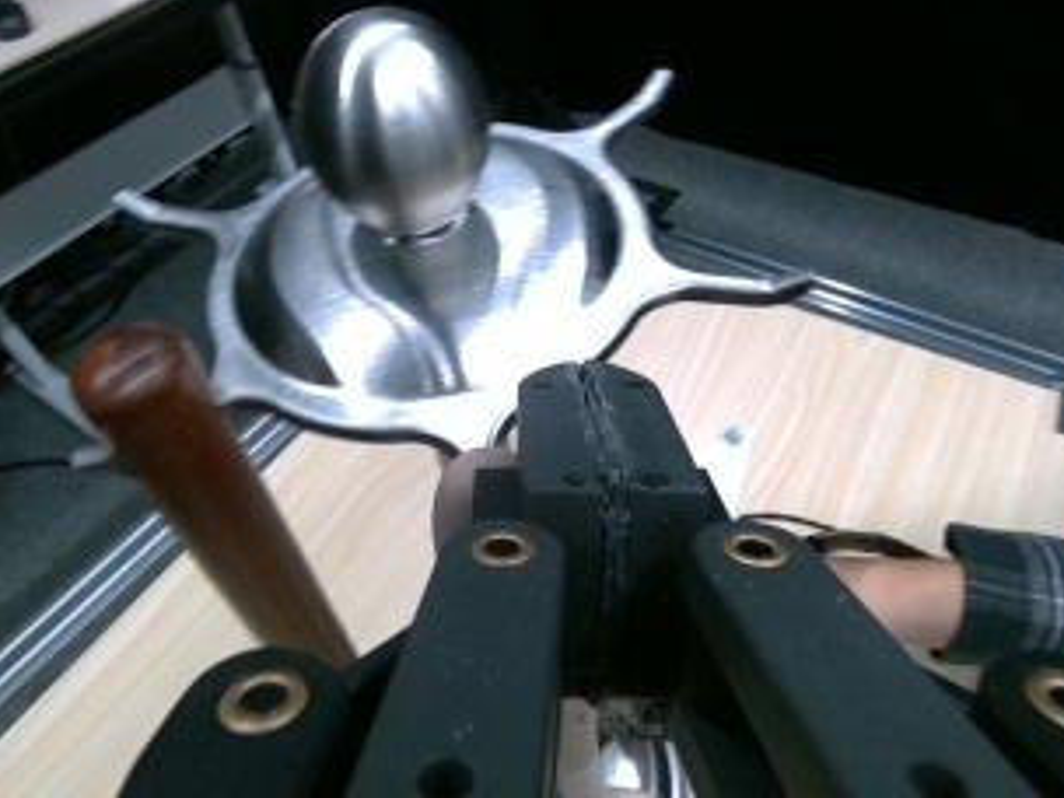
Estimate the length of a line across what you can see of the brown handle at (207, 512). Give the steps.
True span ≈ 1.4 cm
Opposite edges: (180, 533), (258, 474)
Span in pixels = √((258 - 180)² + (533 - 474)²) = 98 px
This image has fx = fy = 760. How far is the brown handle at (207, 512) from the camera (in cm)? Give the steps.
Distance = focal length · true span / span in pixels = 760 · 1.4 / 98 = 10.9 cm
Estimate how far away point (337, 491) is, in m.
0.590
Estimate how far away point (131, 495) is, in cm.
148.1
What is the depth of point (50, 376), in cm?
161.9
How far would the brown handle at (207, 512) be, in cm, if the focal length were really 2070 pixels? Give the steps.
Distance = focal length · true span / span in pixels = 2070 · 1.4 / 98 = 29.6 cm
